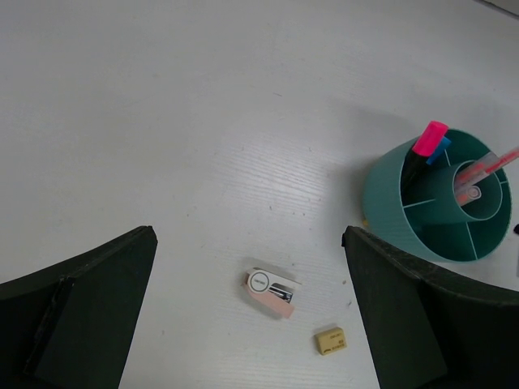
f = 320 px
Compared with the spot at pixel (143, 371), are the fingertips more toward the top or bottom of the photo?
top
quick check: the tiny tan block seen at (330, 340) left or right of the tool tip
right
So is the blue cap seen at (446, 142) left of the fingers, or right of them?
right
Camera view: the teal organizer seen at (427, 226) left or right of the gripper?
right
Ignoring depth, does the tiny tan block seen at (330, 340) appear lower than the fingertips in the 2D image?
yes
